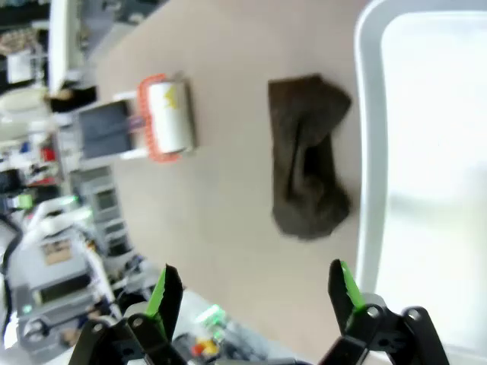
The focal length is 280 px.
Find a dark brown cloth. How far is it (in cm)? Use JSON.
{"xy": [308, 183], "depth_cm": 26.0}
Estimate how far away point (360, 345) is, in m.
0.073
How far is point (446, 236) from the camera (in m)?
0.198
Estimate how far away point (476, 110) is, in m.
0.156
